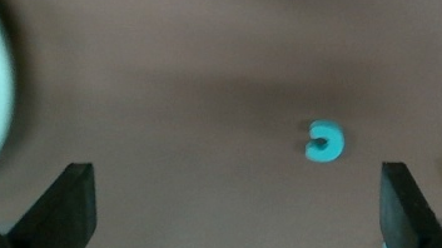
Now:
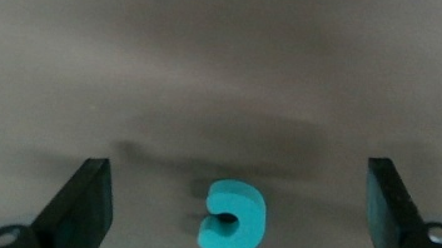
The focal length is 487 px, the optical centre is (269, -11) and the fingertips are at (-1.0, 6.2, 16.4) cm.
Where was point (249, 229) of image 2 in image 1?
[334, 144]
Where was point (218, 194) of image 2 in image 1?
[315, 128]
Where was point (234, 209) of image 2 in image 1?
[324, 135]
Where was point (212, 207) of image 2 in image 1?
[312, 135]
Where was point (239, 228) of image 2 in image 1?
[328, 145]
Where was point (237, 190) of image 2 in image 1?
[325, 125]
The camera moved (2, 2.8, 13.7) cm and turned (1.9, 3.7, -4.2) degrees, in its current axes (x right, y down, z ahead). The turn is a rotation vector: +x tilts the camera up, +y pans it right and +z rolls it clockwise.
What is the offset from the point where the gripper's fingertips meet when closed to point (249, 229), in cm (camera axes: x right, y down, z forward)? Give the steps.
Same point in image 1: (334, 144)
Lens distortion: small
Corrected for the turn = (334, 144) rotated by (-1.9, -3.7, 4.2) degrees = (291, 164)
Shift in y = 164 - 229 = -65 px
Pixels from centre = 164 - (-11) = 175 px
Depth = (focal length · move down - pixels from centre · move ahead) / shift = (487 · 2.8 - 175 · 13.7) / (-65) = (1363.6 - 2397.5) / (-65) = -1033.9 / (-65) = 15.9 cm
Right of the camera = (x - centre x) · depth / focal length = (249 - 269) · 15.9 / 487 = -0.7 cm
Down from the camera = (y - centre y) · depth / focal length = (229 - (-11)) · 15.9 / 487 = 7.8 cm
Offset = (right, down, depth) - fingertips = (-0.7, 7.8, 15.9) - (-1.0, 6.2, 16.4) = (0.3, 1.6, -0.5) cm
Between the fingers? maybe
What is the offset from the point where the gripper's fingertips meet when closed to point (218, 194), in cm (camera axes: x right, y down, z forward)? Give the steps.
Same point in image 1: (315, 128)
Lens distortion: small
Corrected for the turn = (315, 128) rotated by (-1.9, -3.7, 4.2) degrees = (273, 147)
Shift in x = 273 - 218 = 55 px
Pixels from centre = 273 - 269 = 4 px
Depth = (focal length · move right - pixels from centre · move ahead) / shift = (487 · 2 - 4 · 13.7) / 55 = (974 - 54.8) / 55 = 919.2 / 55 = 16.7 cm
Right of the camera = (x - centre x) · depth / focal length = (218 - 269) · 16.7 / 487 = -1.7 cm
Down from the camera = (y - centre y) · depth / focal length = (194 - (-11)) · 16.7 / 487 = 7.0 cm
Offset = (right, down, depth) - fingertips = (-1.7, 7.0, 16.7) - (-1.0, 6.2, 16.4) = (-0.7, 0.8, 0.3) cm
Between the fingers? yes
